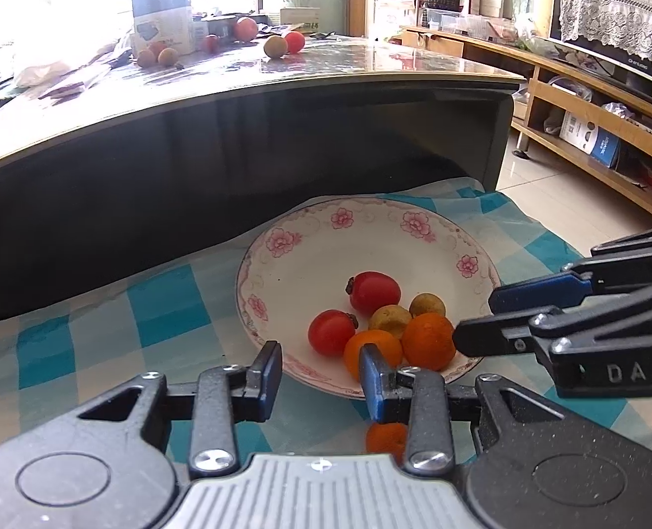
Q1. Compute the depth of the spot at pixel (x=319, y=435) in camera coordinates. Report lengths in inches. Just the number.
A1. 7.5

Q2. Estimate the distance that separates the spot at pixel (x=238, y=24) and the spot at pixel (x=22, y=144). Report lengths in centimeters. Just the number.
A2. 47.2

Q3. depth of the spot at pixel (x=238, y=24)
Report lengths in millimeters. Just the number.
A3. 504

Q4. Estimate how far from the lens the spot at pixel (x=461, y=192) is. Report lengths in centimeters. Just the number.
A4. 36.2

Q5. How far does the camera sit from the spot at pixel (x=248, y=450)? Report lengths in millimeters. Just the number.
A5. 183

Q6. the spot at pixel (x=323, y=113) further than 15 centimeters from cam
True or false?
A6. True

